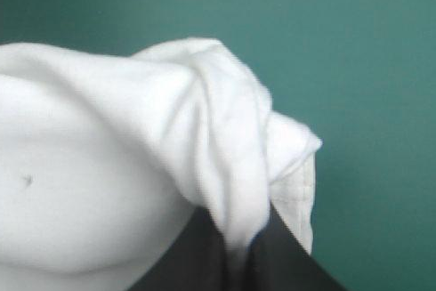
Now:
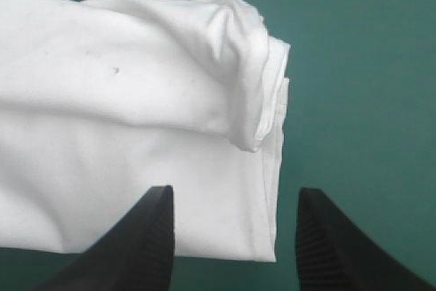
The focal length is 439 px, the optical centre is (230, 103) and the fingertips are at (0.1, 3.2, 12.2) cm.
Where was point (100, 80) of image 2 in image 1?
[3, 199]
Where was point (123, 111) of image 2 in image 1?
[46, 255]
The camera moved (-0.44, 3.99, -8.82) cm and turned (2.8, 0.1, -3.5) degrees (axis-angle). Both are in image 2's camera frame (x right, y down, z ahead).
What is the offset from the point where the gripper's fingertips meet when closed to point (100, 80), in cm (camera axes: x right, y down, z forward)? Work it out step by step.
Same point in image 1: (3, 199)
Lens distortion: small
Corrected for the turn = (3, 199) rotated by (-2.8, -0.1, 3.5) degrees = (-7, 208)
Shift in y = 208 - 80 = 128 px
Pixels from centre = 208 - 103 = 105 px
Depth = (focal length × move down - pixels from centre × move ahead) / shift = (439 × 3.99 - 105 × (-8.82)) / 128 = (1751.61 - (-926.1)) / 128 = 2677.71 / 128 = 20.9 cm
Right of the camera = (x - centre x) × depth / focal length = (100 - 230) × 20.9 / 439 = -6.2 cm
Down from the camera = (y - centre y) × depth / focal length = (80 - 103) × 20.9 / 439 = -1.1 cm
From the fingertips = (right, down, depth) - fingertips = (-6.2, -1.1, 20.9) - (0.1, 3.2, 12.2) = (-6.3, -4.3, 8.7) cm
Would closing now pinch that exact spot? no
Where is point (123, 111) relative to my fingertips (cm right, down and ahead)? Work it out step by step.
Same point in image 1: (46, 255)
Lens distortion: small
Corrected for the turn = (46, 255) rotated by (-2.8, -0.1, 3.5) degrees = (32, 268)
Shift in y = 268 - 111 = 157 px
Pixels from centre = 268 - 103 = 165 px
Depth = (focal length × move down - pixels from centre × move ahead) / shift = (439 × 3.99 - 165 × (-8.82)) / 157 = (1751.61 - (-1455.3)) / 157 = 3206.91 / 157 = 20.4 cm
Right of the camera = (x - centre x) × depth / focal length = (123 - 230) × 20.4 / 439 = -5.0 cm
Down from the camera = (y - centre y) × depth / focal length = (111 - 103) × 20.4 / 439 = 0.4 cm
From the fingertips = (right, down, depth) - fingertips = (-5.0, 0.4, 20.4) - (0.1, 3.2, 12.2) = (-5.1, -2.8, 8.2) cm
Would closing now pinch that exact spot? no
